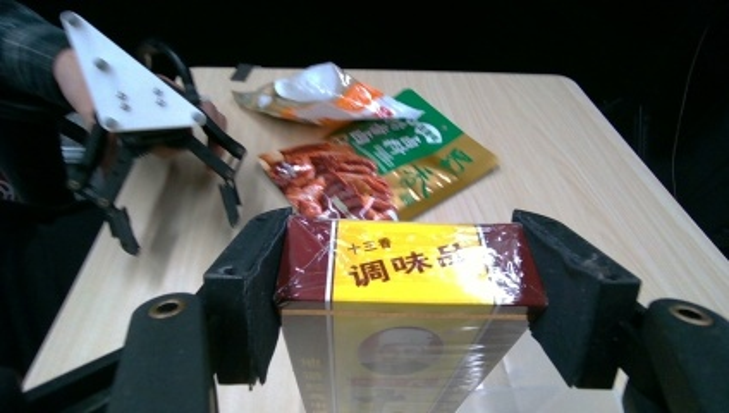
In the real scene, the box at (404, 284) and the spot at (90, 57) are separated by 10.3 inches, point to point.
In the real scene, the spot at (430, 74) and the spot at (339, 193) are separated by 11.9 inches, point to point.
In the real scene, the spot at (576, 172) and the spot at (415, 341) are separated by 17.3 inches, point to point.
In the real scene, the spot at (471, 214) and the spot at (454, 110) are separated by 7.4 inches, point to point.
